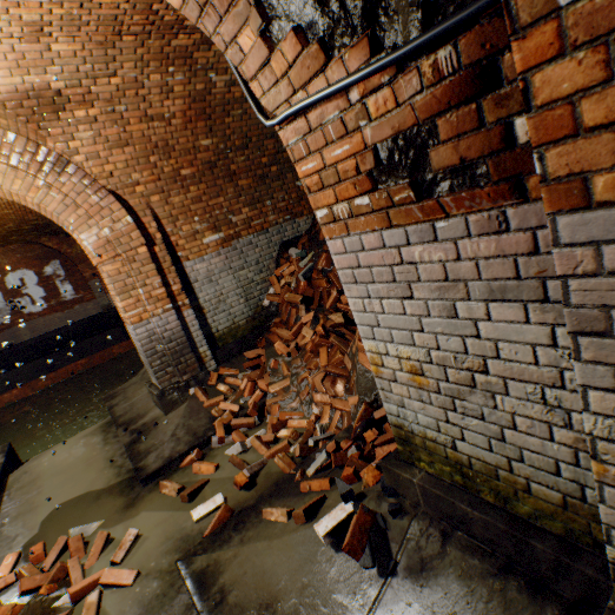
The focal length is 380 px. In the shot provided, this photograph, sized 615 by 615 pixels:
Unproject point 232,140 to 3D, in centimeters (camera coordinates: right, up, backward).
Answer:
(-121, 273, -619)

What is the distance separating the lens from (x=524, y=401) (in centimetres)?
159

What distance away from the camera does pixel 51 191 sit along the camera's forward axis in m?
5.14

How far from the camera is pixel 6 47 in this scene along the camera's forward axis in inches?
146

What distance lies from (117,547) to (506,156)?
182 inches

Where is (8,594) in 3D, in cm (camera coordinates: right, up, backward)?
(-281, -271, -375)

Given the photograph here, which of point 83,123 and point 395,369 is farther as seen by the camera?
point 83,123

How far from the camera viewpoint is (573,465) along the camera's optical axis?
1.53 m

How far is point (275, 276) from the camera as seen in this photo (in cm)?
648

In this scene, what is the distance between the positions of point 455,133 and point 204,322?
572cm

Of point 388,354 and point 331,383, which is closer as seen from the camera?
point 388,354

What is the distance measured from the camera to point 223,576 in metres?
2.90

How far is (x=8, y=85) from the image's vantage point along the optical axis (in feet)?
13.2

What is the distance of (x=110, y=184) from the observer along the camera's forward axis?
5.40m

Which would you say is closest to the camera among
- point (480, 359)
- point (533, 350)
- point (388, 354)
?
point (533, 350)

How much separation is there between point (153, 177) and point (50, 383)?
1406 cm

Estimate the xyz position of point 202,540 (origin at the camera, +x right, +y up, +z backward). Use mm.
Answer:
(-904, -2014, -3349)

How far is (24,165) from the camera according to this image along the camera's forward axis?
4869 mm

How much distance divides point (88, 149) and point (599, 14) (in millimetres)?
5673

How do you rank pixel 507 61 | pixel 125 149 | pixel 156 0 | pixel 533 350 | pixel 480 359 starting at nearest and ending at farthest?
1. pixel 507 61
2. pixel 533 350
3. pixel 480 359
4. pixel 156 0
5. pixel 125 149

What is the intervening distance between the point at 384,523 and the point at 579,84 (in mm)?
2509

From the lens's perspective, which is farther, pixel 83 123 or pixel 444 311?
pixel 83 123

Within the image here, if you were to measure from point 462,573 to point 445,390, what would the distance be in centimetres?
100
